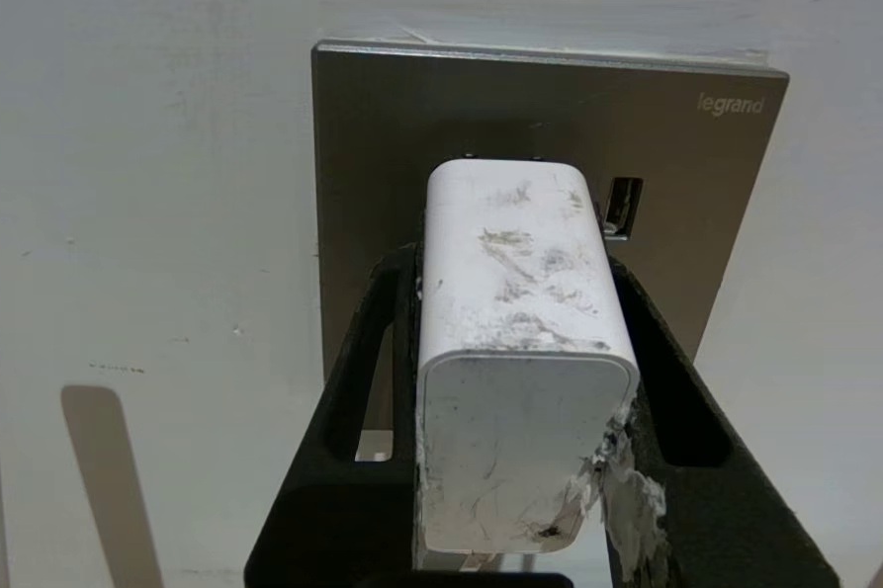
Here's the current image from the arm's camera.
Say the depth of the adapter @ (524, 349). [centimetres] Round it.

9

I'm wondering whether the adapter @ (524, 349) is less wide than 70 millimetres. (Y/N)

Y

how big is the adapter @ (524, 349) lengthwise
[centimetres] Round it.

7

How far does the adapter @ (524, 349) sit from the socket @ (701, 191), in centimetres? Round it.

7

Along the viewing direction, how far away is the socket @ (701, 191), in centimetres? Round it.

13

